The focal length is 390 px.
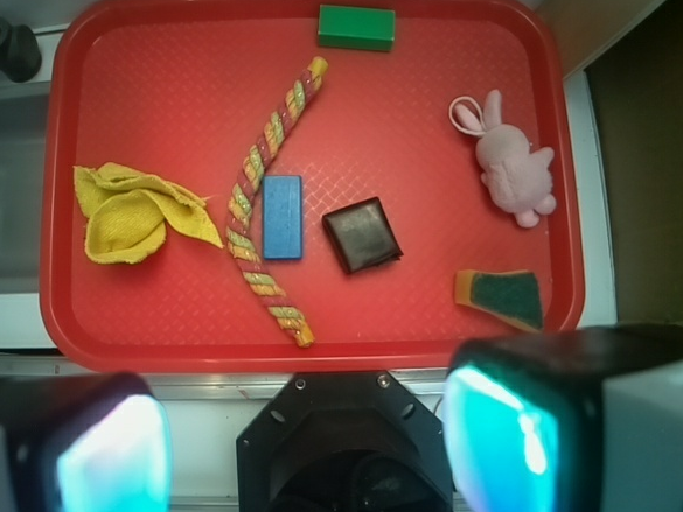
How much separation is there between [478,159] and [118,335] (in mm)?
312

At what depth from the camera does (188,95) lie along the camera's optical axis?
0.982ft

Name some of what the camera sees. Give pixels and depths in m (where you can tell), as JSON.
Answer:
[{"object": "braided rope", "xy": [239, 215]}, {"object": "yellow cloth", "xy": [134, 215], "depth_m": 0.266}, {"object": "red tray", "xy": [307, 351], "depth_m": 0.280}]

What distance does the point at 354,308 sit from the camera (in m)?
0.294

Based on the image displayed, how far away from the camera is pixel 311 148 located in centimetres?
30.3

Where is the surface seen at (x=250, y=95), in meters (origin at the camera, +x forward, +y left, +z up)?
(0.304, 0.073, 0.130)

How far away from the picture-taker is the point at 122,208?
0.260 m

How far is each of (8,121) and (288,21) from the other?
25.4 centimetres

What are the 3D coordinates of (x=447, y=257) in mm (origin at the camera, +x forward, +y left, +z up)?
(305, -83, -1)

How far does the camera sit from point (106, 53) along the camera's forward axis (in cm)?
29.6

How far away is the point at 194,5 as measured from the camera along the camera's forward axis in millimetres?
295

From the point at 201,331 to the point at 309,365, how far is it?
0.284ft

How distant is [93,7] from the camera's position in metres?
0.286

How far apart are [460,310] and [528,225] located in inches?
3.35

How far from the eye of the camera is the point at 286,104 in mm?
296
